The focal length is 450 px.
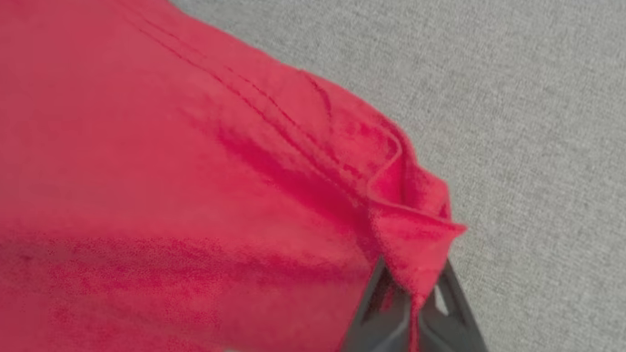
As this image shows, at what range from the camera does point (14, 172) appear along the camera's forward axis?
0.604 ft

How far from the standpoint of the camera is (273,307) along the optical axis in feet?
0.522

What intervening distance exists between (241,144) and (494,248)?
114 millimetres

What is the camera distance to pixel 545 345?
170mm

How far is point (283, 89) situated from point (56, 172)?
89 millimetres

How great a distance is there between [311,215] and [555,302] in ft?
0.367

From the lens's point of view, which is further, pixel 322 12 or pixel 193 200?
pixel 322 12

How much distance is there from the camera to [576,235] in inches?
7.17

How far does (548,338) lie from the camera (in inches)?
6.71

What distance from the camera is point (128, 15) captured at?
0.206m

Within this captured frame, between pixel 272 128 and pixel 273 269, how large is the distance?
5.4 cm

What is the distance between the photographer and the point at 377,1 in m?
0.221

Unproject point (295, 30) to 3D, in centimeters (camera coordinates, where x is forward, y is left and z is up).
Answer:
(21.5, 0.7, 6.6)

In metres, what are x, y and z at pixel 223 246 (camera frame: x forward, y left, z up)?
(0.167, 0.032, -0.026)

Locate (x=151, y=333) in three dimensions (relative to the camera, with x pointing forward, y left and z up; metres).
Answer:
(0.173, 0.059, -0.058)

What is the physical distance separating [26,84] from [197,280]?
104 millimetres

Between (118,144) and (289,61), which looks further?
(289,61)

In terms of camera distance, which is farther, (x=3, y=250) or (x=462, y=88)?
(x=462, y=88)

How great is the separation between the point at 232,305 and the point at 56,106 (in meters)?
0.103

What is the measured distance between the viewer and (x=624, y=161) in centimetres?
19.2

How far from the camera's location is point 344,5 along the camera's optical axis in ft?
0.720
